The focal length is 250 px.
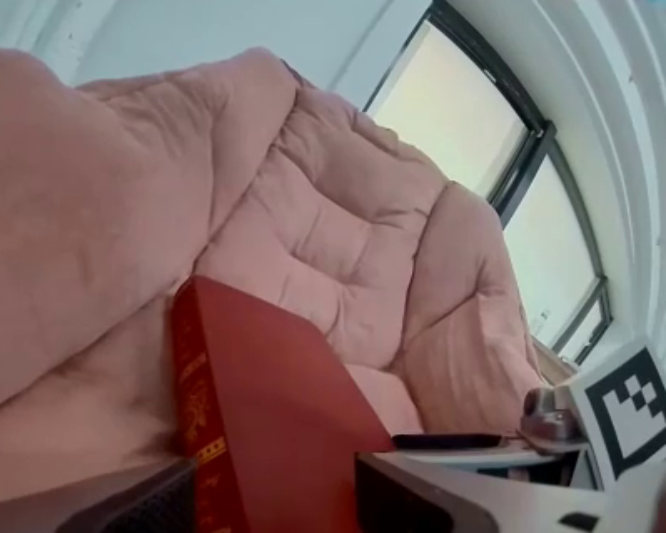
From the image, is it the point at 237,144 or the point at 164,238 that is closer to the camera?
the point at 164,238

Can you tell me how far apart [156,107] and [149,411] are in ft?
0.845

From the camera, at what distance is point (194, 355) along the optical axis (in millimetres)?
134

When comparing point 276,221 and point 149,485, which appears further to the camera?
point 276,221

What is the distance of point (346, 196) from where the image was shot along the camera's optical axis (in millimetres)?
489

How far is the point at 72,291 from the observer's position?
0.075 meters

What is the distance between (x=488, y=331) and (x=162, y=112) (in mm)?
449

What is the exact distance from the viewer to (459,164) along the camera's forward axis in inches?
47.17

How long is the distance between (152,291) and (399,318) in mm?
376

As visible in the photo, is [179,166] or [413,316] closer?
[179,166]

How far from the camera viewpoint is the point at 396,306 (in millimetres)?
437

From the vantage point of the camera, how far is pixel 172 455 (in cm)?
9.9

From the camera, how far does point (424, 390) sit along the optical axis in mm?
310

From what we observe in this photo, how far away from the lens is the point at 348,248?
0.453 metres

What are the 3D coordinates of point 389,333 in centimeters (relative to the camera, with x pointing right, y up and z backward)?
(9.4, -10.5, -40.4)

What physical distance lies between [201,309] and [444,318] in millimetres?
375

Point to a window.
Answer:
(471, 117)

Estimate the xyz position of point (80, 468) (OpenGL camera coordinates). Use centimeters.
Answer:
(-10.5, -8.2, -4.9)
